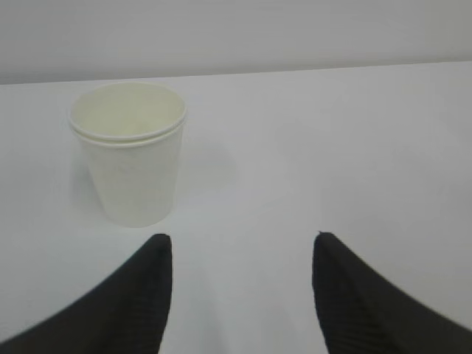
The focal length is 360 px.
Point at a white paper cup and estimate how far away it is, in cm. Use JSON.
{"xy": [127, 125], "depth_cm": 25.7}
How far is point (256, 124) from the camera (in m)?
0.383
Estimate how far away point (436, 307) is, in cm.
23.0
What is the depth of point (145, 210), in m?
0.251
